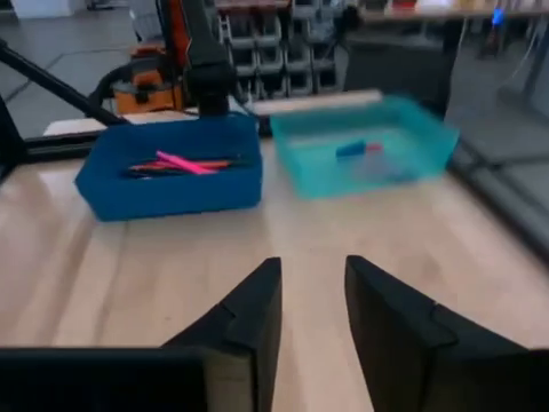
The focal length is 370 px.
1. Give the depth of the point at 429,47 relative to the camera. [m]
1.922
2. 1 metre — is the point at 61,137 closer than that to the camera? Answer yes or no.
Yes.
